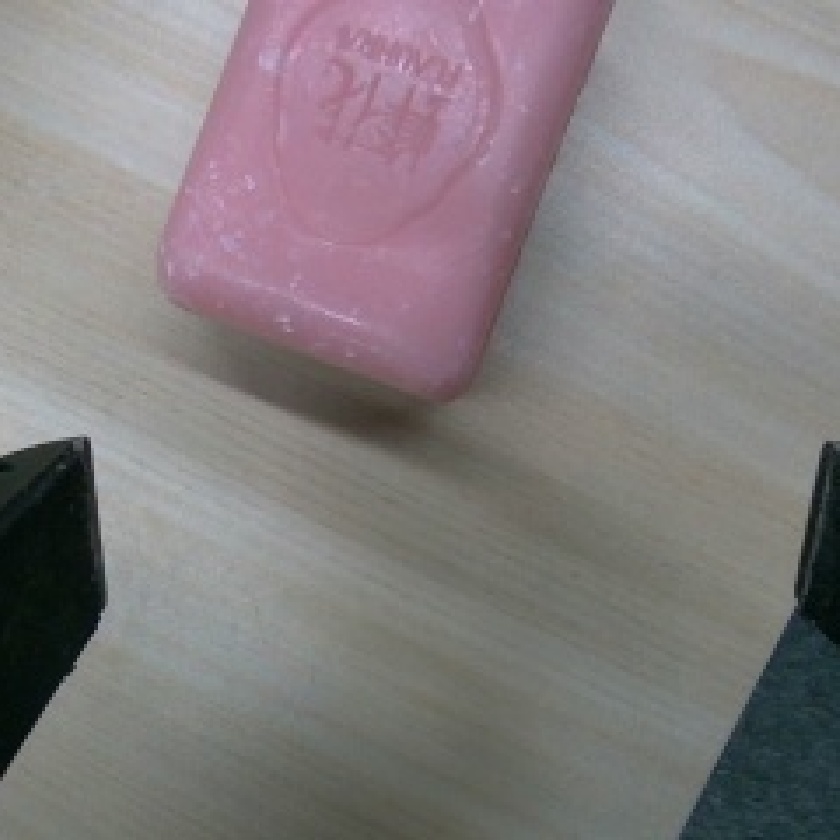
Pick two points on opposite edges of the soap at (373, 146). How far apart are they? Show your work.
Real size: about 5.1 cm
Endpoints: (219, 89), (534, 206)
Apparent size = sqrt((534 - 219)^2 + (206 - 89)^2) = 336 px
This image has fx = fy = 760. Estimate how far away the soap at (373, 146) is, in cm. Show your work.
Distance = focal length * real size / apparent size = 760 * 5.1 / 336 = 11.5 cm
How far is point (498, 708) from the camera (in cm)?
14.5
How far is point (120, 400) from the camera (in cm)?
14.5
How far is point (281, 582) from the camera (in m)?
0.146
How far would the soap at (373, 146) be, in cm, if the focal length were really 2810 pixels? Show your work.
Distance = focal length * real size / apparent size = 2810 * 5.1 / 336 = 42.7 cm
